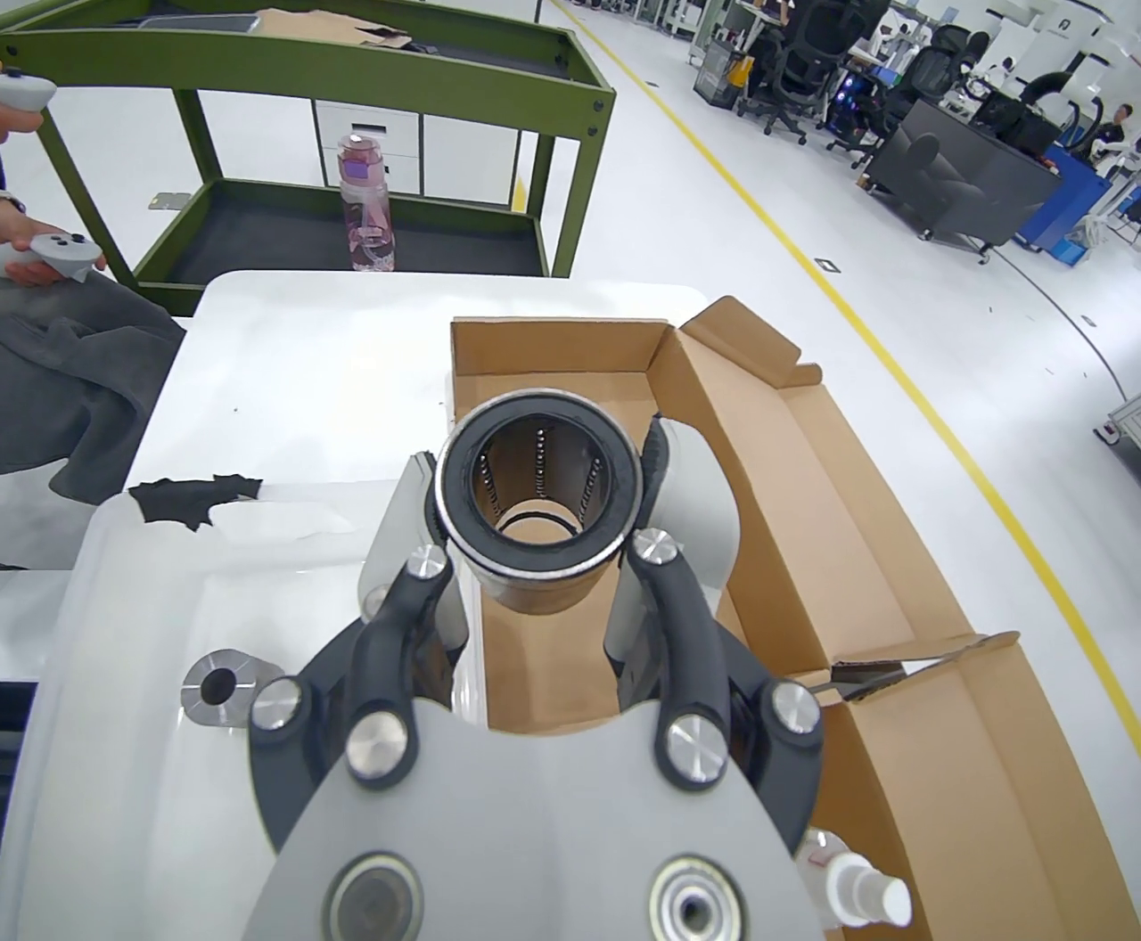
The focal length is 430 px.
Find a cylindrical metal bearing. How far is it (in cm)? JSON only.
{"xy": [548, 445], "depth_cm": 12.4}
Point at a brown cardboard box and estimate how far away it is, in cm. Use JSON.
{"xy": [952, 779], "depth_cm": 25.5}
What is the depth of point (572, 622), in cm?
31.0
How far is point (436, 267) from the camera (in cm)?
80.7
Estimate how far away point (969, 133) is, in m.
2.344
